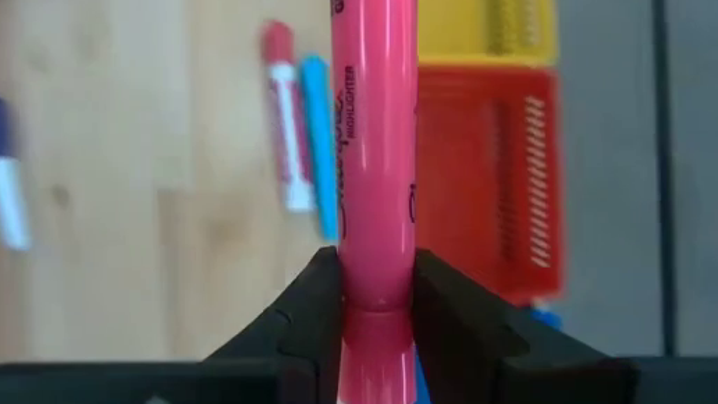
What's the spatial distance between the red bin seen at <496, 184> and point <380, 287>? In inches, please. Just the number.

11

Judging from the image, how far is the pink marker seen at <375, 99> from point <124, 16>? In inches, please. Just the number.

9

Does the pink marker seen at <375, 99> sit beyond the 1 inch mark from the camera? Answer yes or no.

Yes.

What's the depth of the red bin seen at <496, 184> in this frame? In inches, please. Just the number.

14

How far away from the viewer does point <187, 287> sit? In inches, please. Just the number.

11

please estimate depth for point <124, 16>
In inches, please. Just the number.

10

